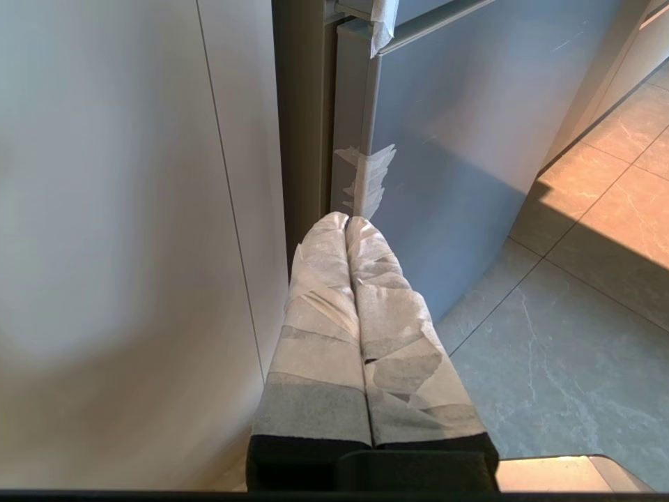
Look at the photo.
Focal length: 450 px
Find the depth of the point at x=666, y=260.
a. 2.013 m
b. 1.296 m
b. 1.296 m
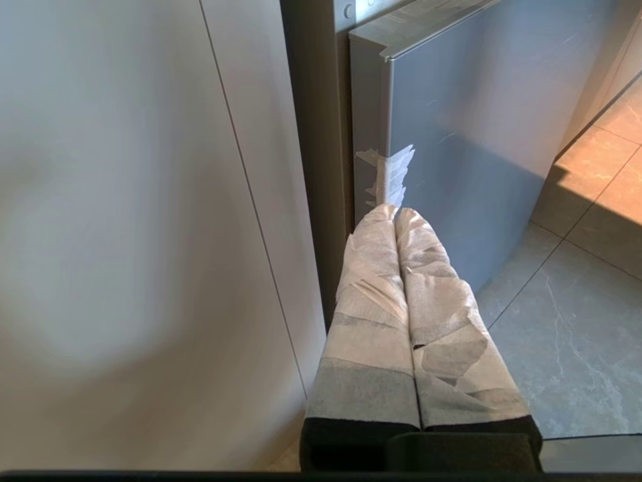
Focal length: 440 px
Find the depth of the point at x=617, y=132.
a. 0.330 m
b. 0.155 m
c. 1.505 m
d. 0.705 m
c. 1.505 m
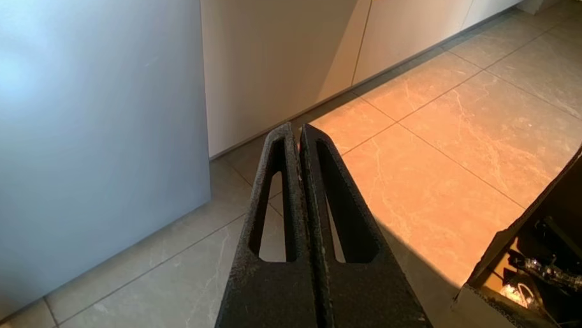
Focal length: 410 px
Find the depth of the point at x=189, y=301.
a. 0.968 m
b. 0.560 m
a. 0.968 m
